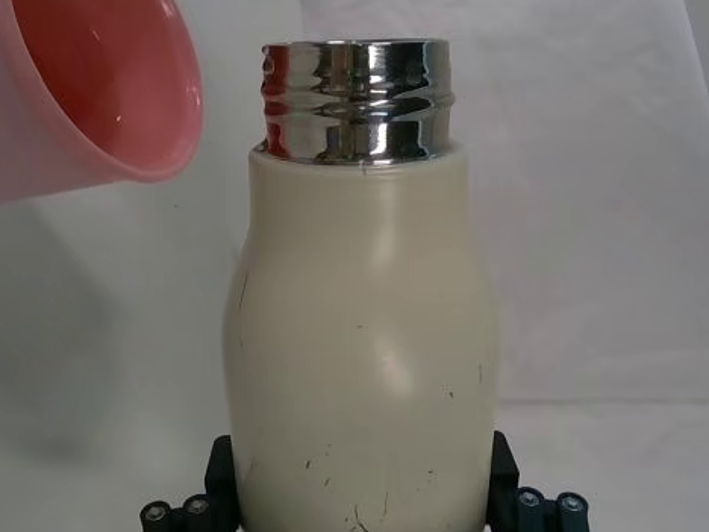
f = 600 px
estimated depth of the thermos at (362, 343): 119 millimetres
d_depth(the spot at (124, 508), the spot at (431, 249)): 99 millimetres
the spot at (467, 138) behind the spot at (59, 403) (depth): 320 millimetres
